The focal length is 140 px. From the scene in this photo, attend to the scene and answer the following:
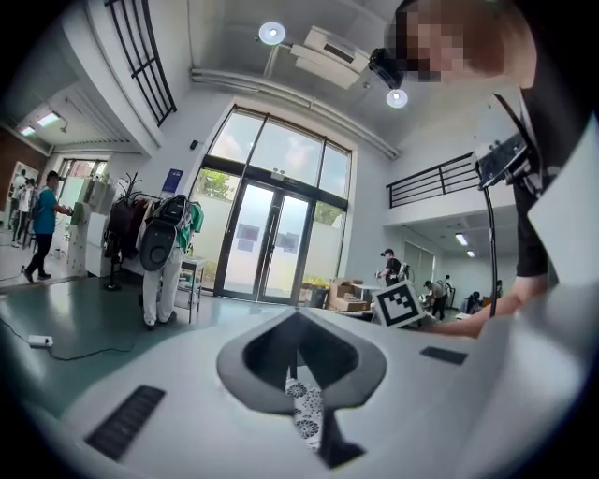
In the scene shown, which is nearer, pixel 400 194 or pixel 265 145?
pixel 265 145

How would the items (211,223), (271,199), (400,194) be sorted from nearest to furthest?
(211,223) → (271,199) → (400,194)

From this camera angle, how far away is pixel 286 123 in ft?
9.737

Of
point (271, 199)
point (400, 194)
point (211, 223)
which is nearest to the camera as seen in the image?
point (211, 223)

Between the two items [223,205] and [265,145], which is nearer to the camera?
[223,205]

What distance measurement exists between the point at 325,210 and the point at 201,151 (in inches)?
112.19

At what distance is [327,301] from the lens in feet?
8.691

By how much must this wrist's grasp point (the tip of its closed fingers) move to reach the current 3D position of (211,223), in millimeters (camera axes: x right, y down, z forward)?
(-1608, -365, 2290)

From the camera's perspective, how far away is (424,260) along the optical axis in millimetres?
4547

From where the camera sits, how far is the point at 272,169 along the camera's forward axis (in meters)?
2.833

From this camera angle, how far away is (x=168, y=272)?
106.6cm

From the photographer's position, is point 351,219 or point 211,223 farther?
point 351,219

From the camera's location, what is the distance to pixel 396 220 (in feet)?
10.242

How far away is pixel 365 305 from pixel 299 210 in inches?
89.45

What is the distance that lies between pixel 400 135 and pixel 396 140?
214 mm

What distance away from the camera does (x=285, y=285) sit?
2.798m

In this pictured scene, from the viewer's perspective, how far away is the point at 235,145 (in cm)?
258.9

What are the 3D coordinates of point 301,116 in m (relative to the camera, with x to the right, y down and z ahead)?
(0.103, -3.012, 2.799)

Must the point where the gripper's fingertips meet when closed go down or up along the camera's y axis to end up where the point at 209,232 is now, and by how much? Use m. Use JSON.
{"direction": "up", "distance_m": 0.188}

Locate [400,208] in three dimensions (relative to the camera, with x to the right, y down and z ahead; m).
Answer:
(2.585, -0.799, 3.070)

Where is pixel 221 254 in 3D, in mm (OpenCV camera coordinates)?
(-1398, 263, 2403)

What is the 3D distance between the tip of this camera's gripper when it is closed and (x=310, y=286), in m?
2.765

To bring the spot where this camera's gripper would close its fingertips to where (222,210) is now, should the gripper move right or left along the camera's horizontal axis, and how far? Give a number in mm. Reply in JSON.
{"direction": "left", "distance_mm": 1442}

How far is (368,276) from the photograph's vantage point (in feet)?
10.354

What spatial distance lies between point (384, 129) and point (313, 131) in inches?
99.19

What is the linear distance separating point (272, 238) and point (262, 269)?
65.4 cm

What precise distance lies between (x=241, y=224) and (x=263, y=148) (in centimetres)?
179.2
